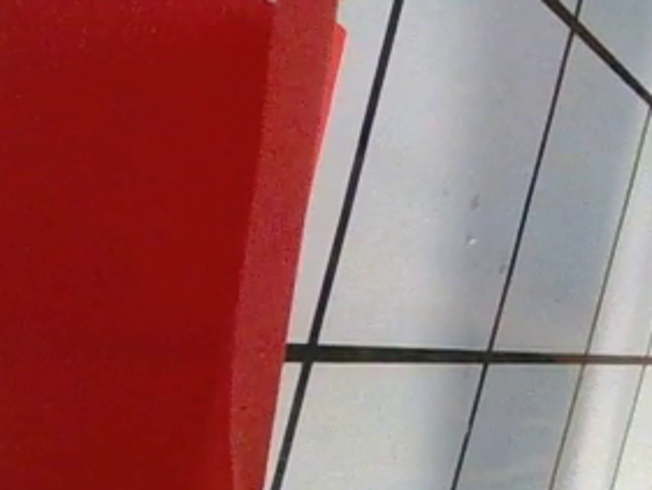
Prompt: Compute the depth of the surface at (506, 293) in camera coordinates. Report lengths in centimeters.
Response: 28.0

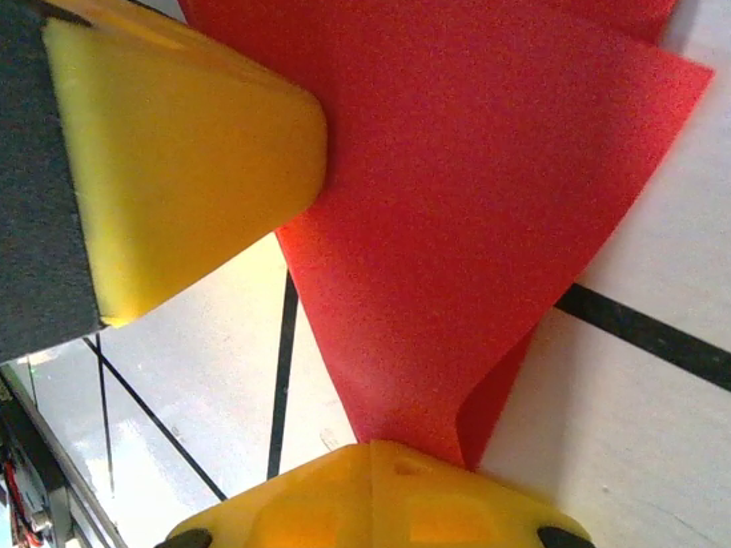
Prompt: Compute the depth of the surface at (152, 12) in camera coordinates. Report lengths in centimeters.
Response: 8.4

